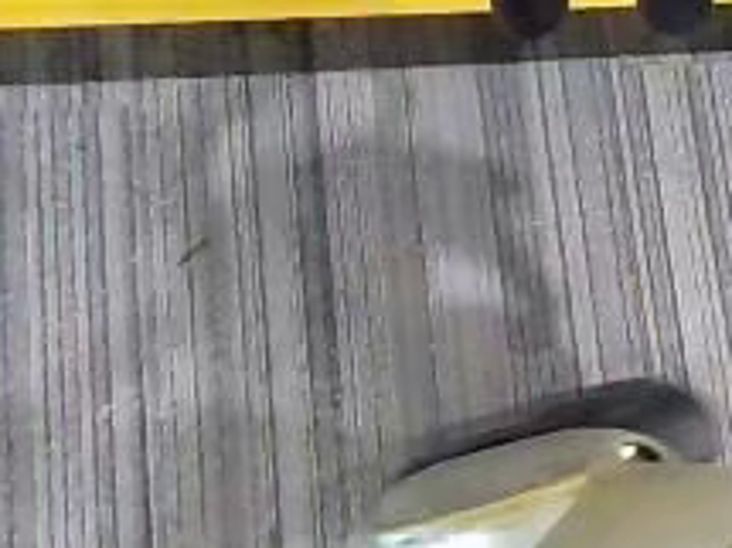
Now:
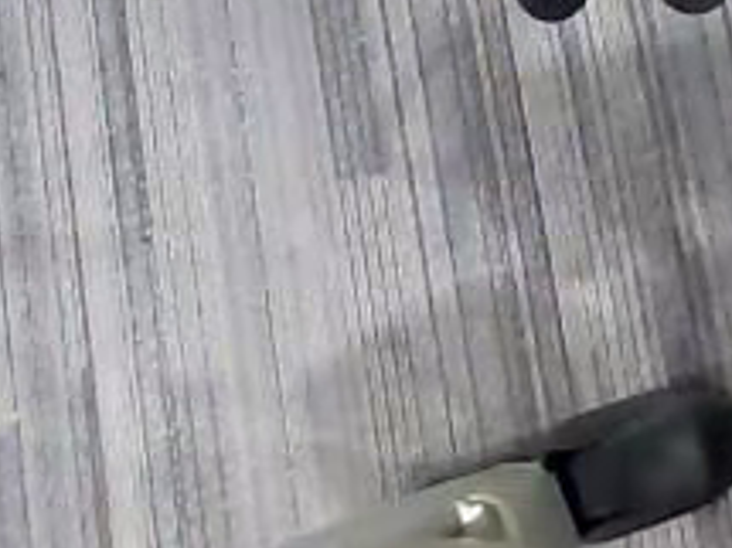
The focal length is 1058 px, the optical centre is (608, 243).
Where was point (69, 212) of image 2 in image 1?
[265, 375]
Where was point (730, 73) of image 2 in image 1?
out of view
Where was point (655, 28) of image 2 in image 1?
out of view
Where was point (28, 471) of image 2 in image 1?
out of view
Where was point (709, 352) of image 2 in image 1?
out of view
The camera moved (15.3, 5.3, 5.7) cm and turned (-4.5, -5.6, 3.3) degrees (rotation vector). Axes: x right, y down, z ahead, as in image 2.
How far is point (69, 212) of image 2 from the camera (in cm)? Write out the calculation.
Same point in image 1: (265, 375)
Lens distortion: small
Without the rotation = (265, 375) rotated by (4.5, 5.6, -3.3) degrees = (384, 305)
Shift in x = 384 - 69 = 315 px
Pixels from centre = 384 - 608 = -224 px
Depth = (focal length * move right - pixels from centre * move ahead) / shift = (1058 * 15.3 - (-224) * 5.7) / 315 = (16187.4 - (-1276.8)) / 315 = 17464.2 / 315 = 55.4 cm
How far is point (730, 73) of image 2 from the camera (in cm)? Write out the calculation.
Same point in image 1: out of view, so can't triangulate
Depth ~ 59.9 cm
